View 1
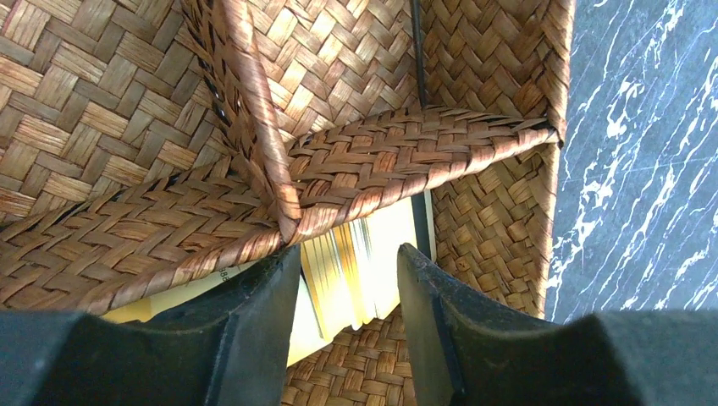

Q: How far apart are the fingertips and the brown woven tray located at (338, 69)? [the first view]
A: Measured from the fingertips, the brown woven tray located at (338, 69) is 77 mm away.
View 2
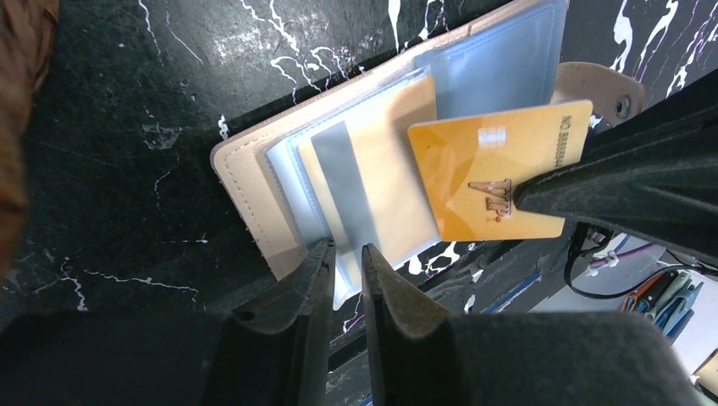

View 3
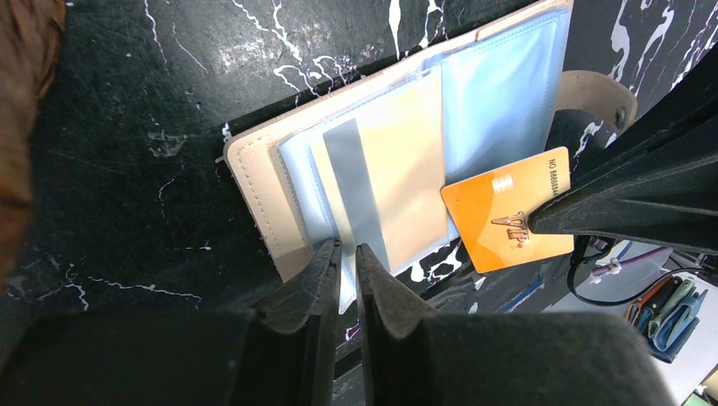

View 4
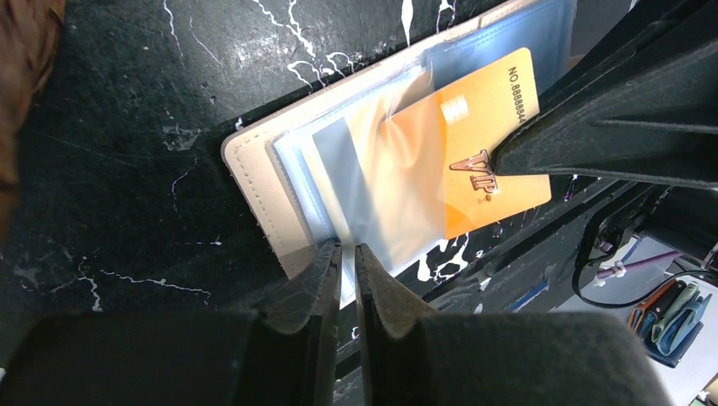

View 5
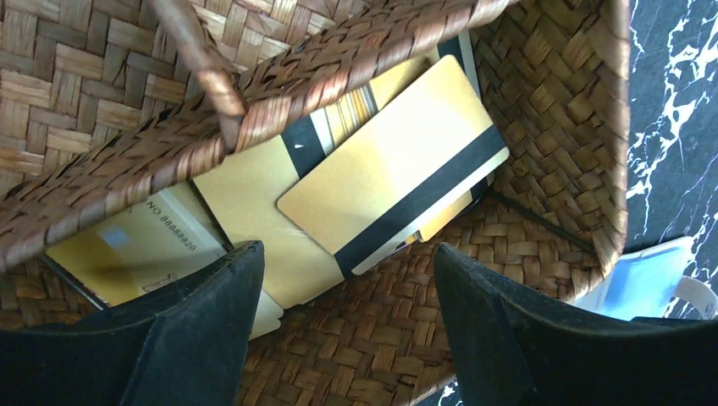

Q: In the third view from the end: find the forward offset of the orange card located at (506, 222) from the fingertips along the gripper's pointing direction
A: The remaining forward travel before the fingers are even with the orange card located at (506, 222) is 27 mm.
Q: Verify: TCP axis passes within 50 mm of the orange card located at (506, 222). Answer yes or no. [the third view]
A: no
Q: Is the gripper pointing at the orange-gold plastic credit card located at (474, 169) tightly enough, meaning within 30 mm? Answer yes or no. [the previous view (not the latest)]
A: no
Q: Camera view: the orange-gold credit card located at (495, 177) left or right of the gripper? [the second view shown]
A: Relative to the end effector, the orange-gold credit card located at (495, 177) falls on the right.
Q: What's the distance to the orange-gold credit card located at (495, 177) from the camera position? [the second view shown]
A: From the look of it, the orange-gold credit card located at (495, 177) is 139 mm from the camera.
